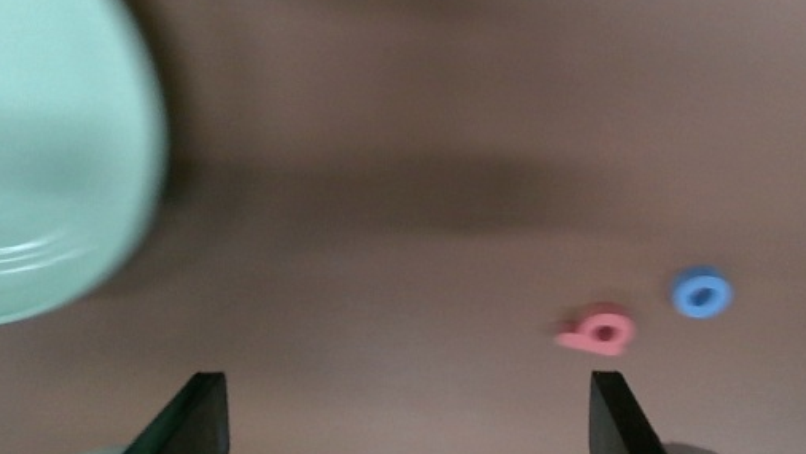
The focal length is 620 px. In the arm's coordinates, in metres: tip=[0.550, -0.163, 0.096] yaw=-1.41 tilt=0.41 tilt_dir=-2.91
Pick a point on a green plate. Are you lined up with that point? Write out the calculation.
Green plate: at (50, 112)
Going straight down, the gripper lands at: (415, 184)
Offset right in the image ≈ -0.134 m
Offset up in the image ≈ 0.039 m
Image right, in the arm's axes = (cos(yaw), sin(yaw)) = (cos(-1.41), sin(-1.41)) = (0.160, -0.987)
Image up, in the arm's axes = (-sin(yaw), cos(yaw)) = (0.987, 0.160)
Move = offset right * image right + offset up * image up = -0.134 * (0.160, -0.987) + 0.039 * (0.987, 0.160) = (0.017, 0.138) m
Goal = tip + move = (0.550, -0.163) + (0.017, 0.138) = (0.567, -0.025) m
Distance to move = sqrt(0.017^2 + 0.138^2) = 0.139 m
Lined up (within 0.02 m)? 0.139 >= 0.02, so no
